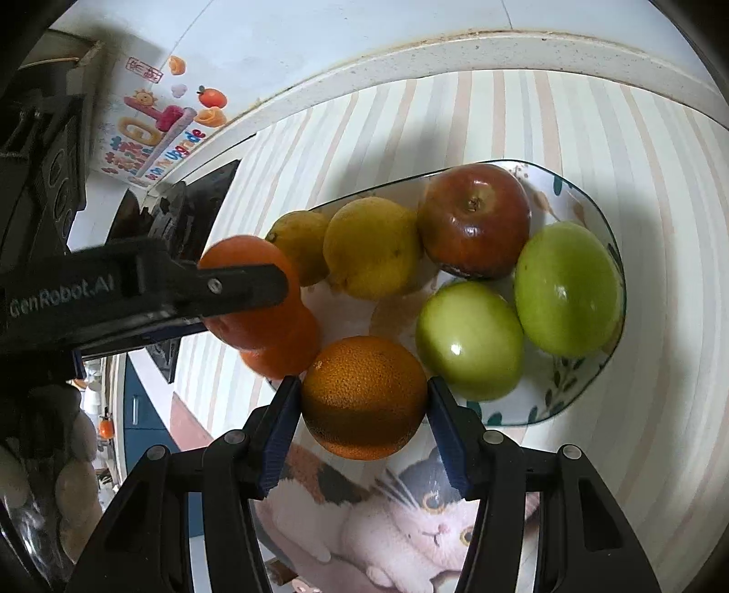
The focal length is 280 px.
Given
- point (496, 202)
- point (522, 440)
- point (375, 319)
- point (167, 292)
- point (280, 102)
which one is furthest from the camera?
point (280, 102)

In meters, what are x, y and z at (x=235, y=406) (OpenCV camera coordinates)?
(-0.140, 0.106, 0.277)

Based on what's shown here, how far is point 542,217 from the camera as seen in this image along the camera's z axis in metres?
0.14

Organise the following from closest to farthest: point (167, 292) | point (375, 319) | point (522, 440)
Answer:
point (167, 292)
point (522, 440)
point (375, 319)

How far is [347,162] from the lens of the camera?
0.855ft

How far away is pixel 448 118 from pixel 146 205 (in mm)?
1169

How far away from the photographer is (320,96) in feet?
1.00

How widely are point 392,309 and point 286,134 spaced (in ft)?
1.08

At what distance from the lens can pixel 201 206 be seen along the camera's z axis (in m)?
0.45

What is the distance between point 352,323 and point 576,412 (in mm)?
166

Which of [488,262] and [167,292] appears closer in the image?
[167,292]

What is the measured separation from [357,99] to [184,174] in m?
0.62

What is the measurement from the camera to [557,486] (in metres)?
0.05

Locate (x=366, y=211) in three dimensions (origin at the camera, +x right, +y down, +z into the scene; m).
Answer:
(0.002, -0.054, 0.149)

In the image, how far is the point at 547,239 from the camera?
98mm

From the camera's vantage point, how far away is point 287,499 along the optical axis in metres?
0.22

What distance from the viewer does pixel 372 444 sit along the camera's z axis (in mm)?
96

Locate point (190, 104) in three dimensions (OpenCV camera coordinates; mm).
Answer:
(-313, -374, 335)

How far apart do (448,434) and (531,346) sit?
3.64 inches

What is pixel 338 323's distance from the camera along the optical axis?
0.22 m

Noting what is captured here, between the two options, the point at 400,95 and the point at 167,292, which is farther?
the point at 400,95

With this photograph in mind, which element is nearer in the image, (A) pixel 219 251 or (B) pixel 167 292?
(B) pixel 167 292

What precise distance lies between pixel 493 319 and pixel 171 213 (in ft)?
2.16
